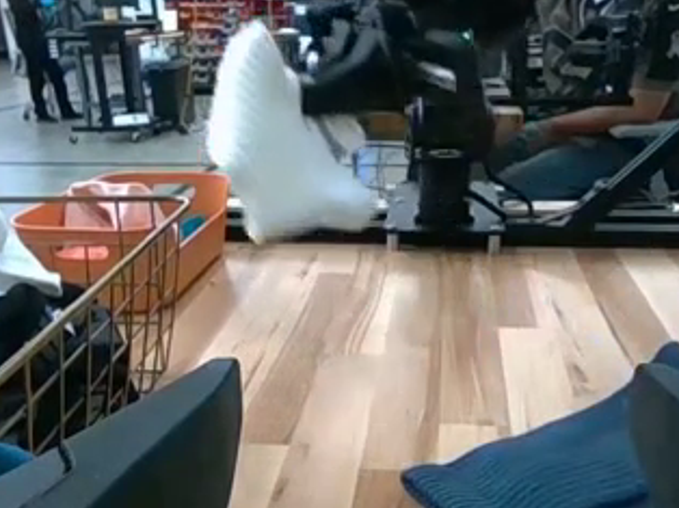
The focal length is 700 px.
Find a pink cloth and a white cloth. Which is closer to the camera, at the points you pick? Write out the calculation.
Pink cloth: at (113, 215), depth ≈ 63.5 cm
White cloth: at (299, 191), depth ≈ 49.2 cm
Depths: 49.2 < 63.5
Answer: white cloth
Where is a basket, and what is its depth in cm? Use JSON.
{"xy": [78, 254], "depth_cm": 57.9}
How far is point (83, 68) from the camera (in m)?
4.503
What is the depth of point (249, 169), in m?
0.470
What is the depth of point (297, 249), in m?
0.765
